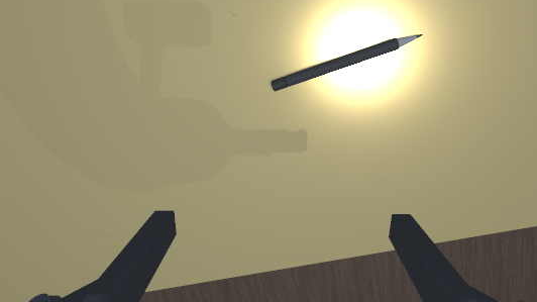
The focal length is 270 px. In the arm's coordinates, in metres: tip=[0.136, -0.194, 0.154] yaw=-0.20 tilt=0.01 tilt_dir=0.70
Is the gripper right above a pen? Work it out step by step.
Pen: at (341, 62)
Where the gripper would land: (282, 136)
Offset right in the picture ≈ 0.046 m
Offset up in the picture ≈ 0.068 m
Picture right, in the arm's axes = (cos(yaw), sin(yaw)) = (cos(-0.20), sin(-0.20)) = (0.980, -0.199)
Picture up, in the arm's axes = (-sin(yaw), cos(yaw)) = (0.199, 0.980)
Move = offset right × picture right + offset up × picture up = 0.046 × (0.980, -0.199) + 0.068 × (0.199, 0.980) = (0.059, 0.057) m
Goal = tip + move = (0.136, -0.194) + (0.059, 0.057) = (0.195, -0.137) m
Length of the move = √(0.059² + 0.057²) = 0.082 m
Lined up (within 0.02 m)? 0.082 ≥ 0.02, so no
